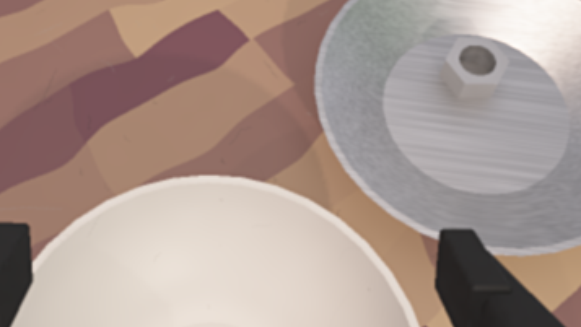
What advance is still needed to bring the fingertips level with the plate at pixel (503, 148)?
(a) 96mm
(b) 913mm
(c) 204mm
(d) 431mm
c
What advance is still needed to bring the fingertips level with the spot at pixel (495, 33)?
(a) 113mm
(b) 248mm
b
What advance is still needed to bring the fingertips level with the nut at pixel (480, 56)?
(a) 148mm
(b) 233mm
b
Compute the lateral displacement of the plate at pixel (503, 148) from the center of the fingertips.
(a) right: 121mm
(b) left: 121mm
a
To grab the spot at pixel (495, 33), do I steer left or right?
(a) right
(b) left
a
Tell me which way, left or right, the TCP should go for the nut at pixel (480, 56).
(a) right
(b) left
a
